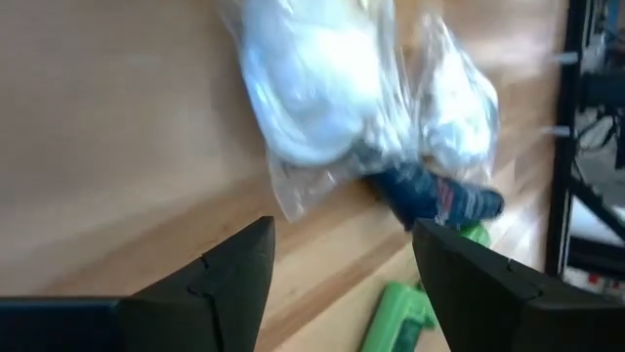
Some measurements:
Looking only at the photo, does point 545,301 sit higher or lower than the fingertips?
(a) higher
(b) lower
b
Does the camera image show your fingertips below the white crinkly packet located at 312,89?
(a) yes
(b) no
a
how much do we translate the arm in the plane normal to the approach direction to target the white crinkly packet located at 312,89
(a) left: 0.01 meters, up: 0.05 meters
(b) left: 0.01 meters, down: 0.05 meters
a
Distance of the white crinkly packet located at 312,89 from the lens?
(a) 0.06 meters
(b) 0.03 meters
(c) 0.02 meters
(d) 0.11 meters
d
